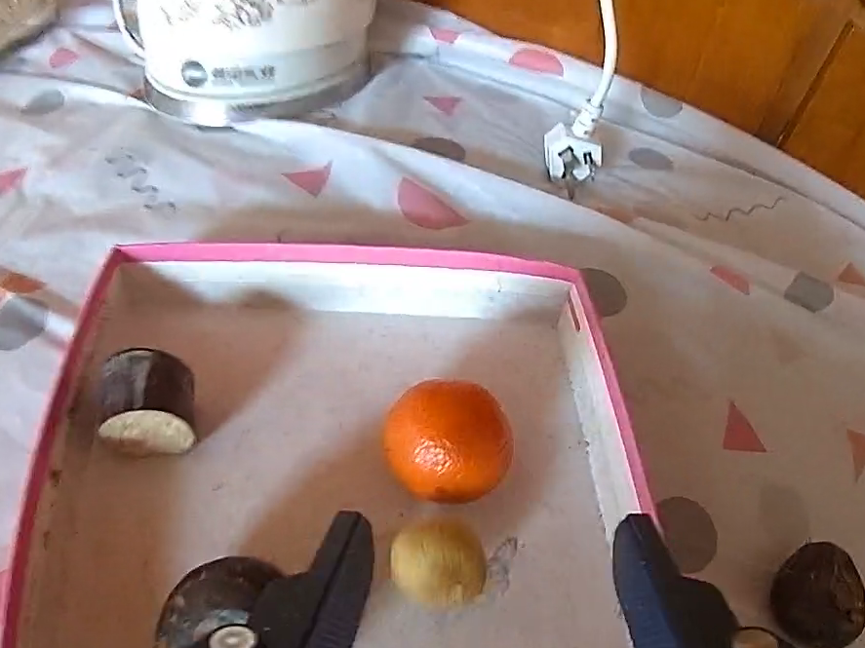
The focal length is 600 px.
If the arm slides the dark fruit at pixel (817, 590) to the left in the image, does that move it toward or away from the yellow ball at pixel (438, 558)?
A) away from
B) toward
B) toward
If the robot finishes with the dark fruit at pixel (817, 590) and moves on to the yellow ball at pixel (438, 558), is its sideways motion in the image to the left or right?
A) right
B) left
B) left
